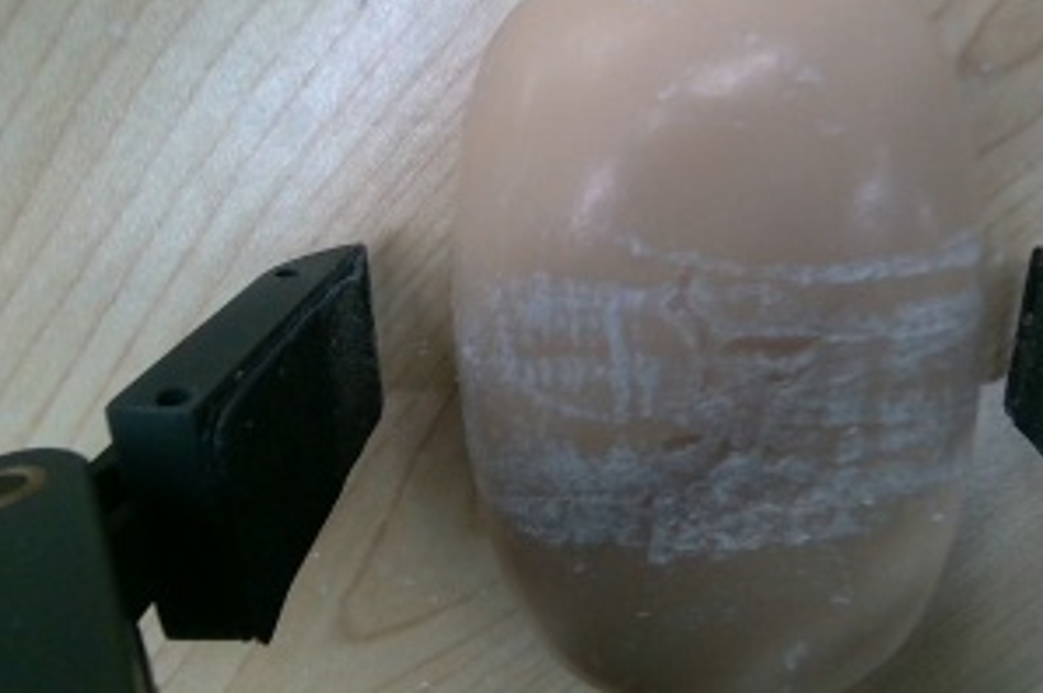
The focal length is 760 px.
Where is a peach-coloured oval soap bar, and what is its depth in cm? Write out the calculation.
Pixel: (722, 299)
Opposite edges: (456, 316), (978, 316)
Span in pixels = 978 - 456 = 522 px
Real span ~ 5.3 cm
Distance = focal length * real span / span in pixels = 760 * 5.3 / 522 = 7.7 cm
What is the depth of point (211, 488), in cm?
6.1
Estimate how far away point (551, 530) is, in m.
0.08
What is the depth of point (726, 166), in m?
0.07
